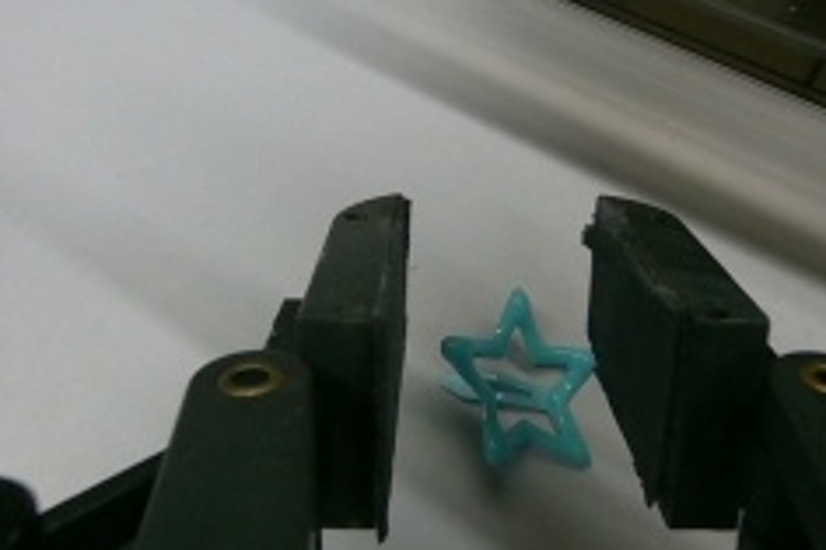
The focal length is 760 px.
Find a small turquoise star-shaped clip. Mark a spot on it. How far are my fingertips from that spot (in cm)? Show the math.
Where the fingertips would meet: at (496, 253), depth ≈ 11.2 cm
Small turquoise star-shaped clip: at (491, 390), depth ≈ 12.3 cm
Ahead = object depth − fingertip depth = 12.3 − 11.2 = 1.1 cm
Right of the fingertips ≈ 0.0 cm
Down from the fingertips ≈ 2.3 cm
Total distance = √(ahead² + right² + down²) = √(1.1² + 0.0² + 2.3²) = 2.5 cm
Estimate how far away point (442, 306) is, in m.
0.135
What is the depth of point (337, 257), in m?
0.081
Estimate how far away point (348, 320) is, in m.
0.069
